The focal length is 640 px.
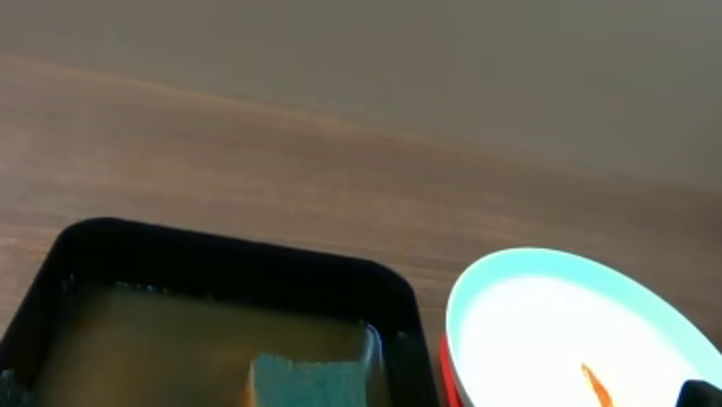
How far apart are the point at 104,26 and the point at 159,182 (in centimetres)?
19.9

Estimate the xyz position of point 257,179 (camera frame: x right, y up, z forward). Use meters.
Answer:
(-0.080, 0.019, 0.487)

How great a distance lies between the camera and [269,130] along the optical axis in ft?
1.841

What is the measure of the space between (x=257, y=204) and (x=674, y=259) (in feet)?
1.209

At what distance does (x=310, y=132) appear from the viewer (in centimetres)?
58.0

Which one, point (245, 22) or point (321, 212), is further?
point (245, 22)

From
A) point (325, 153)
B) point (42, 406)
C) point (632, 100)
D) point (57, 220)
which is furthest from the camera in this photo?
point (632, 100)

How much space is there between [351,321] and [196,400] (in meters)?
0.105

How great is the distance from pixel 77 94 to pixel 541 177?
0.437 meters

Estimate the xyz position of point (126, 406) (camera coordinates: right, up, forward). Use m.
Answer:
(-0.105, -0.090, 0.282)

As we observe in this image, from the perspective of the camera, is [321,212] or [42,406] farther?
[321,212]

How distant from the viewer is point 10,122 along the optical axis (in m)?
0.460

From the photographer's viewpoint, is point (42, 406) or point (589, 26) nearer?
point (42, 406)

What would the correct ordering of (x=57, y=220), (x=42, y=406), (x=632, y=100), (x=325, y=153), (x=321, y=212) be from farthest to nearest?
(x=632, y=100) → (x=325, y=153) → (x=321, y=212) → (x=57, y=220) → (x=42, y=406)

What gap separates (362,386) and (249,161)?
26.1cm

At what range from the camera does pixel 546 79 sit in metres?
0.634

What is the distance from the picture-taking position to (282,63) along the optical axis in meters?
0.594

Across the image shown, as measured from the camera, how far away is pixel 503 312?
0.384 m

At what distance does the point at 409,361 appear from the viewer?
329 millimetres

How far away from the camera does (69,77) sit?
0.546m

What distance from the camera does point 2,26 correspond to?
54.3 cm

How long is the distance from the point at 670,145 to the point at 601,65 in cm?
13.7

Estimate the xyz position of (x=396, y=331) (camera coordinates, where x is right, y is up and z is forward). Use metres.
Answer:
(0.019, -0.071, 0.352)
